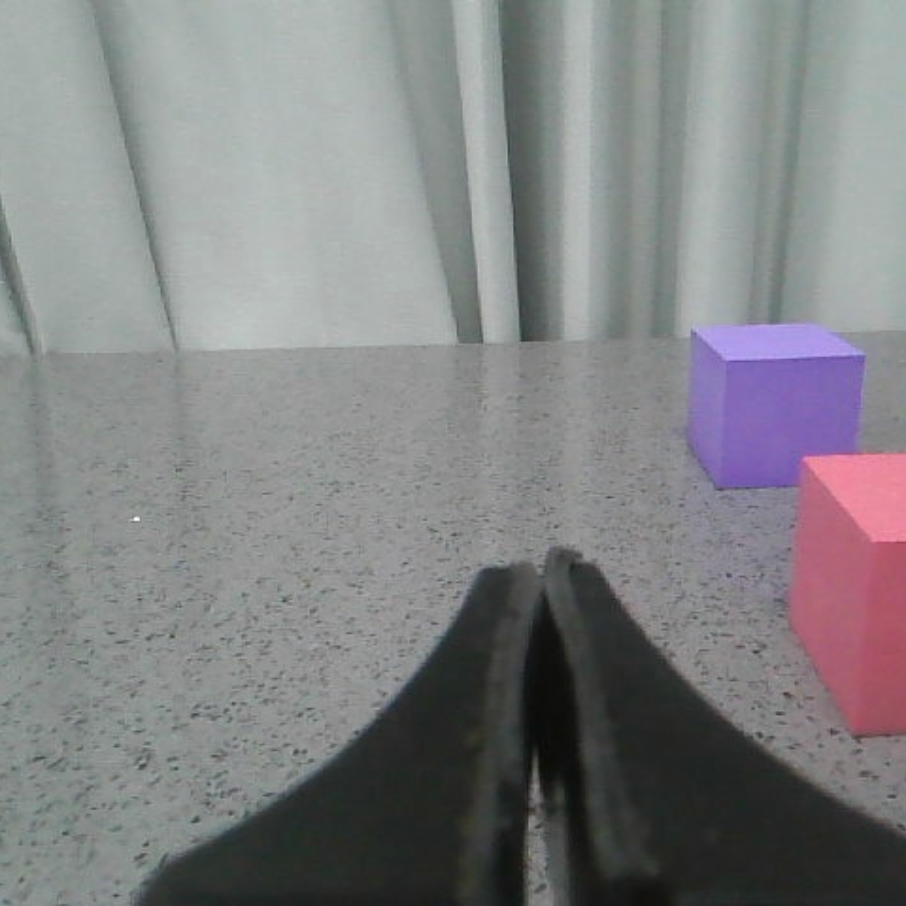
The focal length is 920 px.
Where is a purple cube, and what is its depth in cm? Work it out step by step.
Pixel: (774, 387)
Edge pixels: (691, 404), (859, 404)
Apparent size = 859 - 691 = 168 px
Real size: about 7.7 cm
Depth = focal length * real size / apparent size = 920 * 7.7 / 168 = 42.2 cm
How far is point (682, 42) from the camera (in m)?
0.624
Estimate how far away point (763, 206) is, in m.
0.668
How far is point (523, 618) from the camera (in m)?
0.102
